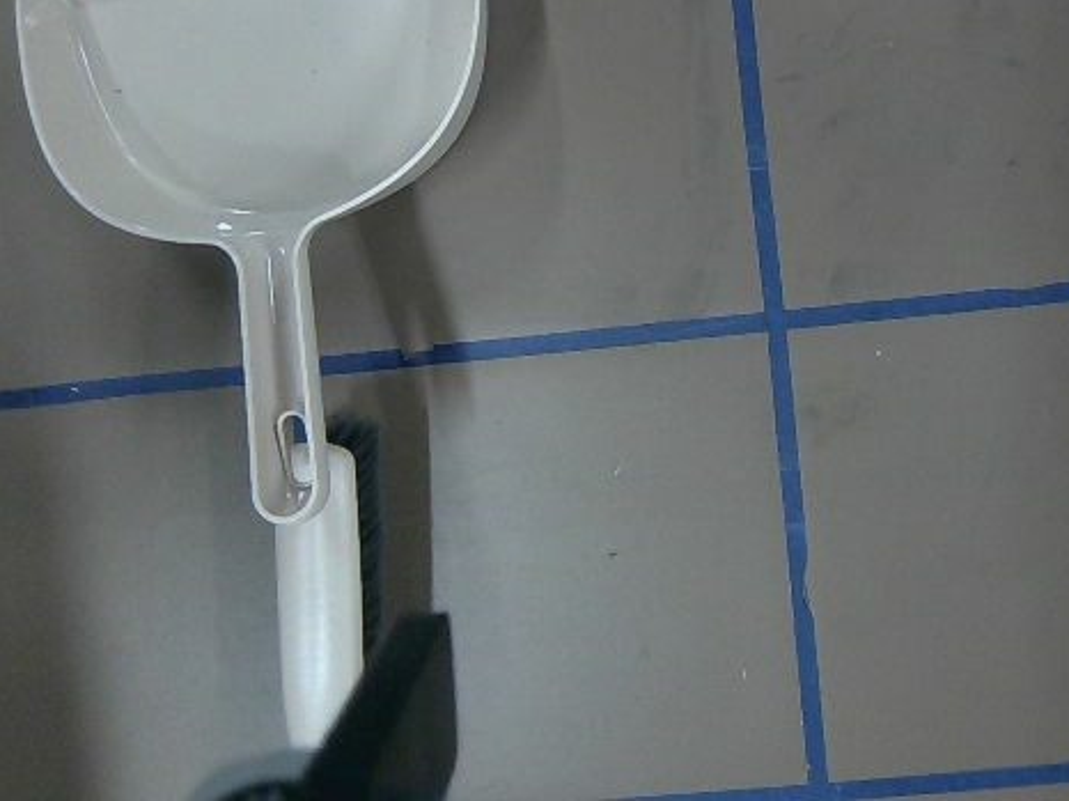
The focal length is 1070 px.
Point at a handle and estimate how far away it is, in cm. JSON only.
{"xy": [274, 294], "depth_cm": 47.0}
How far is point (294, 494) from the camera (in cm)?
45.7
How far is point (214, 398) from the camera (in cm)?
54.6
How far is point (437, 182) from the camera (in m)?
0.540
